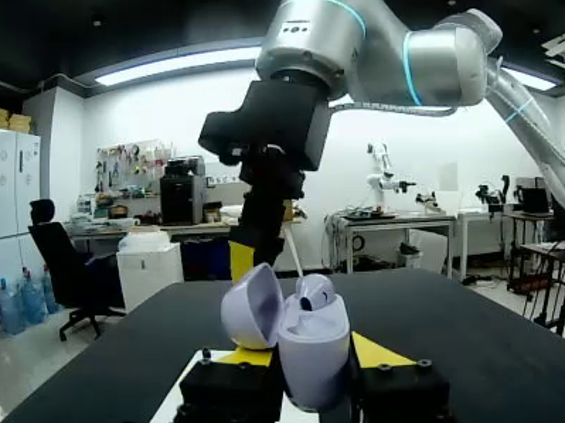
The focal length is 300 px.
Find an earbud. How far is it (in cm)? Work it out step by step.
Pixel: (316, 292)
Opposite edges: (298, 299), (330, 283)
Size in the image = sqrt((330 - 298)^2 + (299 - 283)^2) = 36 px
Physical size: about 1.4 cm
Depth = focal length * physical size / size in the image = 300 * 1.4 / 36 = 11.7 cm
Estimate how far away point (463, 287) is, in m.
0.576
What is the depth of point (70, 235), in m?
2.331
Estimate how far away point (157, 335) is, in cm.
40.4
